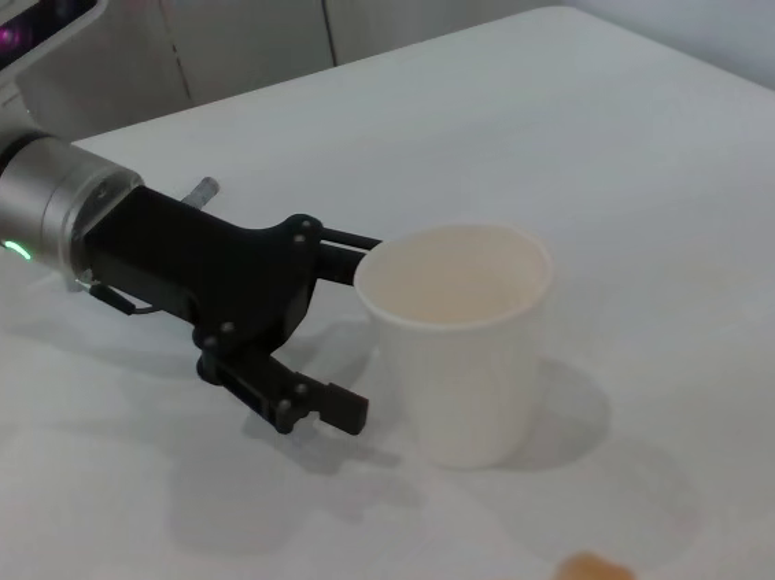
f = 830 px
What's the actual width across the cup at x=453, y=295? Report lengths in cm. About 6.1 centimetres across.
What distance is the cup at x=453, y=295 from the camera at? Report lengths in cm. The depth is 35.1 centimetres.
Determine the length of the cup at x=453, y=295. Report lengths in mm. Roughly 97 millimetres at its longest.
